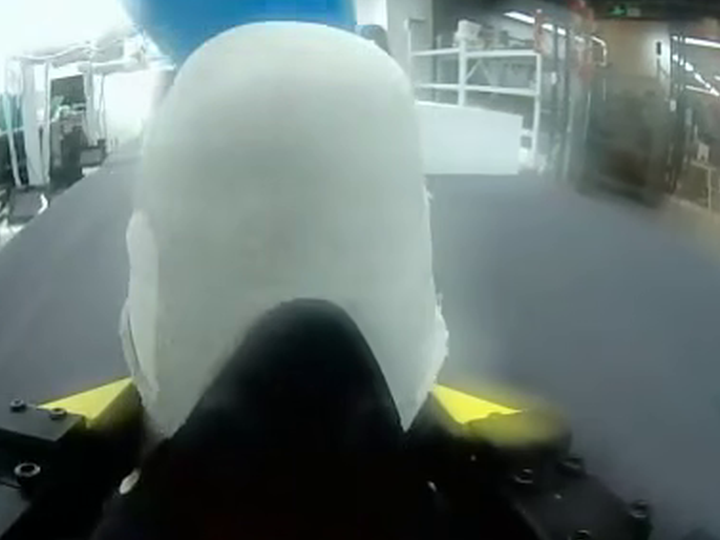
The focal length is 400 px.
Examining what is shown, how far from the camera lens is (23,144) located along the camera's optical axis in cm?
152.0

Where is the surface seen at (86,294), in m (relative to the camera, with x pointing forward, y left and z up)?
(0.192, 0.154, -0.017)

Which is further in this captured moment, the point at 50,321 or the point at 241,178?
the point at 50,321

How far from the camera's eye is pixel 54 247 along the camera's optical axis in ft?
0.810

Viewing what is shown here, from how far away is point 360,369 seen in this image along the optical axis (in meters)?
0.075

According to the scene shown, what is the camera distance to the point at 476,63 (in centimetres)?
386.0

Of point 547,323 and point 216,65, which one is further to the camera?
point 547,323

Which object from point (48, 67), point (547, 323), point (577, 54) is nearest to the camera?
point (547, 323)

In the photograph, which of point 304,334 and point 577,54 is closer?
point 304,334

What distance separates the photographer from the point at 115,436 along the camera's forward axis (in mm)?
75

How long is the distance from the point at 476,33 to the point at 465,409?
4.586m

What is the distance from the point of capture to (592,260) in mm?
294

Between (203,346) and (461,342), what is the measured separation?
141 mm

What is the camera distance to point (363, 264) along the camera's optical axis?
7.5 cm

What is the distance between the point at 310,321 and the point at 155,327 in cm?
3.0

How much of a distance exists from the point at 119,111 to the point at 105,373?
12.878ft

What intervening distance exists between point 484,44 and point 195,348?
4.621 metres

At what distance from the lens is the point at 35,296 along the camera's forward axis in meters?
0.182

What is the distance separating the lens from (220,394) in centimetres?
6.9

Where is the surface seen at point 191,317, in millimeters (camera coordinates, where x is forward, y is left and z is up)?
(69, 30, -9)

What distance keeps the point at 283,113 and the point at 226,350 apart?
44mm

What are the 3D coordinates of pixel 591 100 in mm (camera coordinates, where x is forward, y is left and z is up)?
(3097, -2251, 1498)

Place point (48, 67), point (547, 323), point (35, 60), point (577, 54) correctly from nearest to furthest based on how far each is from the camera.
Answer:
1. point (547, 323)
2. point (35, 60)
3. point (48, 67)
4. point (577, 54)
